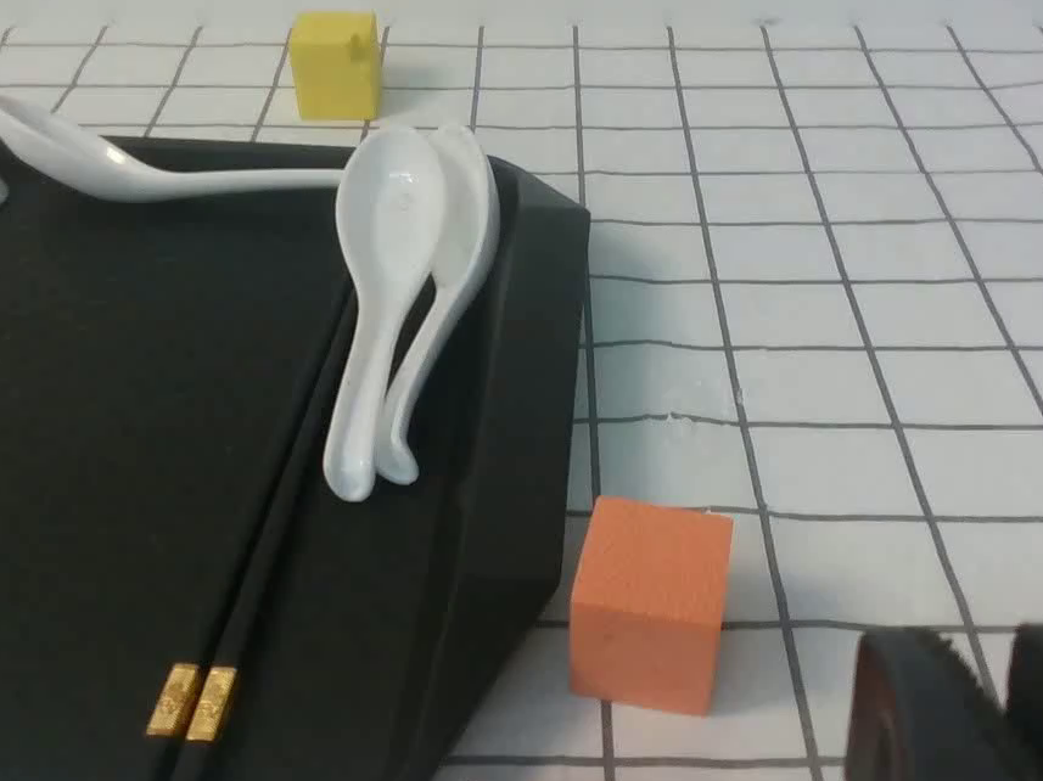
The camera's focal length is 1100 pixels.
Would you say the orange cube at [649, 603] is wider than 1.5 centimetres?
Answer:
yes
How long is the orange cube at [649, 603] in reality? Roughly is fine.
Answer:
5 centimetres.
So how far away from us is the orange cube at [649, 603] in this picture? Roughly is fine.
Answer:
Depth: 26 centimetres.
